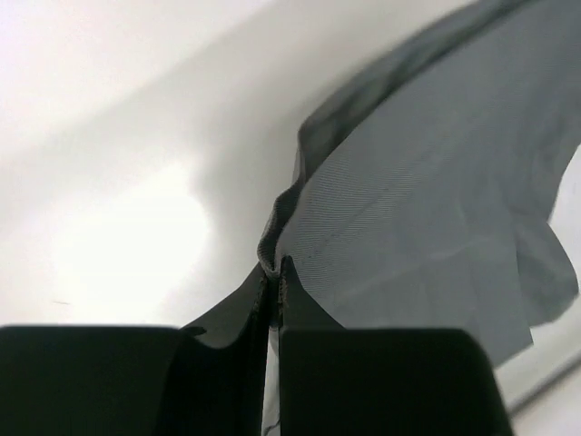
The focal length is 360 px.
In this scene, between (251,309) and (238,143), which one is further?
(238,143)

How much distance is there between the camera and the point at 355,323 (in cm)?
33.8

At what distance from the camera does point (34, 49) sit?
0.29 m

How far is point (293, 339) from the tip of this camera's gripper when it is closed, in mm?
116

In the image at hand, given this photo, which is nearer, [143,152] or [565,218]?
[143,152]

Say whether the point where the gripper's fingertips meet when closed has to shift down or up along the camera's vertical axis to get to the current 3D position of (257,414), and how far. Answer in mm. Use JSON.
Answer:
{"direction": "down", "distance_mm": 24}

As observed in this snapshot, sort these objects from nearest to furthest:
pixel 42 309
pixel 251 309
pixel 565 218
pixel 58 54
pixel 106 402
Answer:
1. pixel 106 402
2. pixel 251 309
3. pixel 58 54
4. pixel 42 309
5. pixel 565 218

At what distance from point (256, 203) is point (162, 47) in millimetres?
160

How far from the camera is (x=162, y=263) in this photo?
13.36 inches

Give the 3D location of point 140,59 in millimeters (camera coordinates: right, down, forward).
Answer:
(-131, -141, 307)

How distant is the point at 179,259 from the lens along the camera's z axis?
341 mm

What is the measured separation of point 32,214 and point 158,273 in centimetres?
12.0

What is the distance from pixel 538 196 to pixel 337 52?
258mm

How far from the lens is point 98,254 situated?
0.33 m

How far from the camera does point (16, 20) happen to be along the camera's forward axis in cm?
28.7

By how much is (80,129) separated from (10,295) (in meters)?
0.17

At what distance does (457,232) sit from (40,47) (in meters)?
0.41

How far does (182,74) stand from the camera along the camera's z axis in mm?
315

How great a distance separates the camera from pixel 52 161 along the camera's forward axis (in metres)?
0.31

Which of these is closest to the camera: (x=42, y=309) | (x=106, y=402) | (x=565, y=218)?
(x=106, y=402)

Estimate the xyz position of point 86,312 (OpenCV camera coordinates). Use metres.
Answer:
(-0.193, 0.086, 0.335)

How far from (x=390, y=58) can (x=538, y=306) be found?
316 mm

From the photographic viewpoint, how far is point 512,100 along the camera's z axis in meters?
0.33

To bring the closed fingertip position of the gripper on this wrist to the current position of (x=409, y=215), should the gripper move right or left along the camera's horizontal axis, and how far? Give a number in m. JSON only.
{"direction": "right", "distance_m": 0.114}

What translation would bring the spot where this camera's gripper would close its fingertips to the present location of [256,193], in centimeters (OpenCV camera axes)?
(-2.7, -4.4, 19.4)

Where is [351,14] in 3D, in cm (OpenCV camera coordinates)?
(5.7, -19.4, 33.1)

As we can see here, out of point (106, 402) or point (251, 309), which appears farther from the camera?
point (251, 309)
